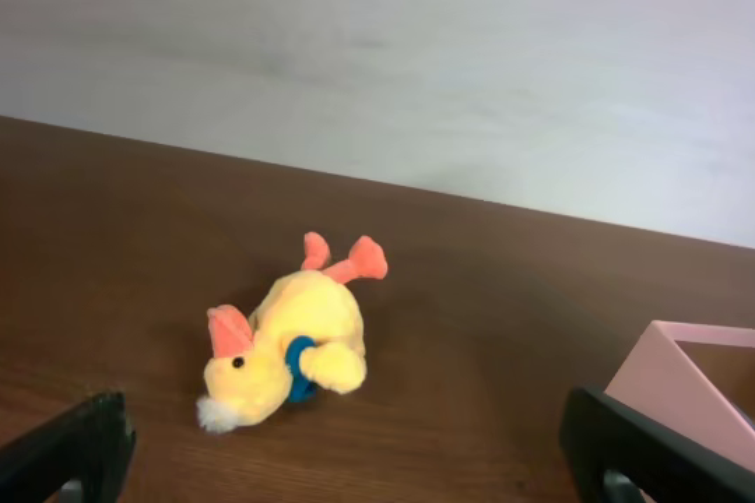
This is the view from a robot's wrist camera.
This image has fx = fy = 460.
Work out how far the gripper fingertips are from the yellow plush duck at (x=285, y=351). ~7.1 inches.
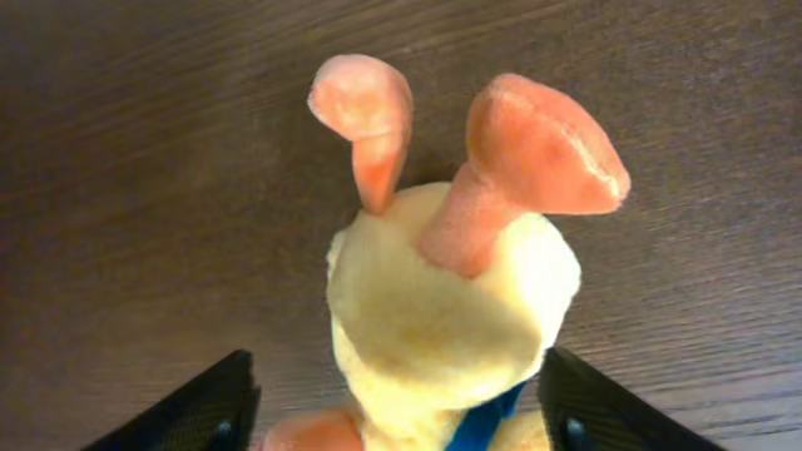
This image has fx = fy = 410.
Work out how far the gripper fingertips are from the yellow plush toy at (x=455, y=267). ~1.1 inches.
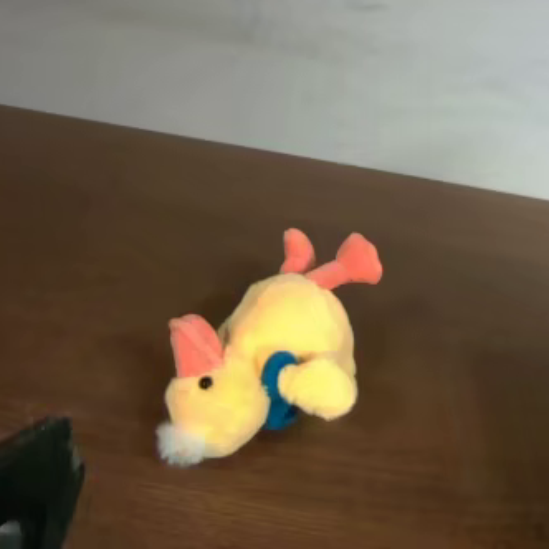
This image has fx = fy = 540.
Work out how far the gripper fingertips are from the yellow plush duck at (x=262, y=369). ~7.1 inches.
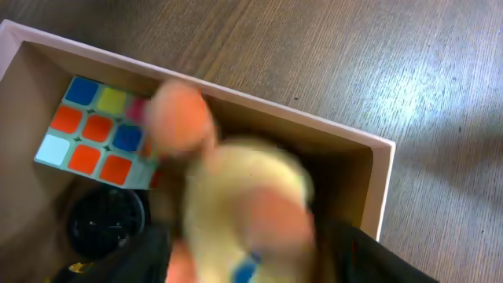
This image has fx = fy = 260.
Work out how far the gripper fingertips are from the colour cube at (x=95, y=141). ~4.4 inches.
